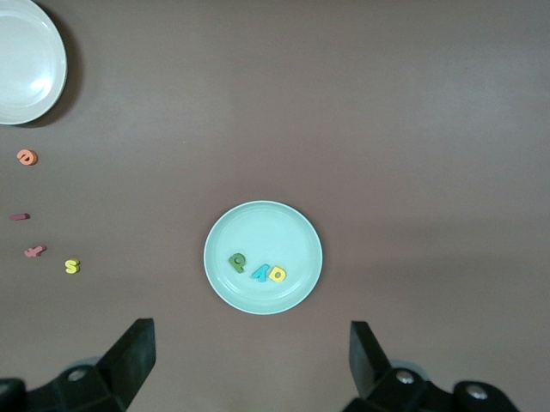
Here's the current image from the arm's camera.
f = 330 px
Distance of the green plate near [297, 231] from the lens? 56.6 cm
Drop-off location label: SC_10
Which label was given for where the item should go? SC_10
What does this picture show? It shows a robot gripper's view of a plain surface with two plates and several small, colourful letter-like pieces.
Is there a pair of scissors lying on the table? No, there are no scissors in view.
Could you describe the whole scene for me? A light turquoise plate holding three small colourful letter-shaped pieces sits on a plain grey-brown surface. A white plate is partly visible in the top left corner, with four more small coloured pieces scattered below it. Two dark gripper parts reach in from the bottom edge.
